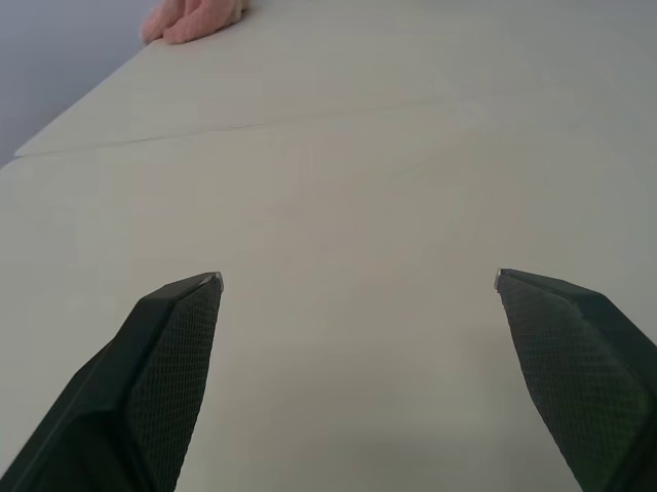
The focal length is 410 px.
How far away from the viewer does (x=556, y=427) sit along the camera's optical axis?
7.6cm

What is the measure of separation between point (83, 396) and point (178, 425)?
0.019 m

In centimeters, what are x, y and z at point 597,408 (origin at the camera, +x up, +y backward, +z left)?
(-2.6, -6.5, -4.4)

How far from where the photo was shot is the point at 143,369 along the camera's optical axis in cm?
6.1

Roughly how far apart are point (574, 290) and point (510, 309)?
0.069 ft

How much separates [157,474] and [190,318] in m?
0.028

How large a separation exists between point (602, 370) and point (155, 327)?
2.86 inches

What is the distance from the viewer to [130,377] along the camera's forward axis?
59 millimetres

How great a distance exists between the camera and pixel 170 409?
0.069 meters

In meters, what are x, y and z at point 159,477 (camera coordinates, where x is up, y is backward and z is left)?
(-0.037, -0.065, 0.027)

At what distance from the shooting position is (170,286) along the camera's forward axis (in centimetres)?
8.5

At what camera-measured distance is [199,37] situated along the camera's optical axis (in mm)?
538

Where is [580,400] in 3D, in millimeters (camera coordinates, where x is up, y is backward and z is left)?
(-26, -69, -43)

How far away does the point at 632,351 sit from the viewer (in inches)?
2.41

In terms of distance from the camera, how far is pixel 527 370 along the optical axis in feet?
0.289

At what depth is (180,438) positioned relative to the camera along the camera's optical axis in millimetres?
73
